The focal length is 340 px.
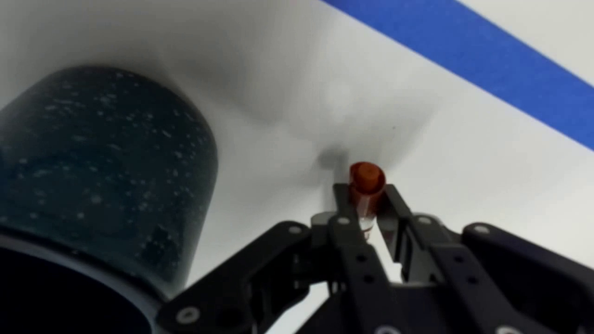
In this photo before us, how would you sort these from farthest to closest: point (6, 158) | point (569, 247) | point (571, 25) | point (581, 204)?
1. point (569, 247)
2. point (581, 204)
3. point (571, 25)
4. point (6, 158)

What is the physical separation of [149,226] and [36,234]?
3.0cm

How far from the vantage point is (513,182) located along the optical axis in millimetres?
189

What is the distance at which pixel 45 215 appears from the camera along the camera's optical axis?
0.292 ft

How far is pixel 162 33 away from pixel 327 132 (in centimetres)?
8.7

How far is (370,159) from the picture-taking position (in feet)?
0.60

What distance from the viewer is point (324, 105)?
6.39 inches

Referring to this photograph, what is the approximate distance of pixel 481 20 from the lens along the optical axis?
13.4cm

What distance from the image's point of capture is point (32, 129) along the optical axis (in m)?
0.11

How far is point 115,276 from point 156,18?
10.2 centimetres

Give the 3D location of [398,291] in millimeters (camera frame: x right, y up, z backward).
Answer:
(27, -34, -93)

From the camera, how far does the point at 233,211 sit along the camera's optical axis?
21.4cm

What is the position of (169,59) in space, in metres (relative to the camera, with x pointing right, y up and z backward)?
(-0.057, 0.048, -0.150)

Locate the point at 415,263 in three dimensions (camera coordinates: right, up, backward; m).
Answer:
(0.038, -0.032, -0.113)

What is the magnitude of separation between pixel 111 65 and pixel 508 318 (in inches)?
6.74

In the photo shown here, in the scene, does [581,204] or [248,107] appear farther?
[581,204]

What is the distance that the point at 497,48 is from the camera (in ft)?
0.46

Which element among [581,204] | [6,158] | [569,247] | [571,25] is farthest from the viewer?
[569,247]

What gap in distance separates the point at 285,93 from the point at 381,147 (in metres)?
0.06

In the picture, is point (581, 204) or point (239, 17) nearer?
point (239, 17)

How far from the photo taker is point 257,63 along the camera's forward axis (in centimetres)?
15.0

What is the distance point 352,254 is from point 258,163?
10.0cm
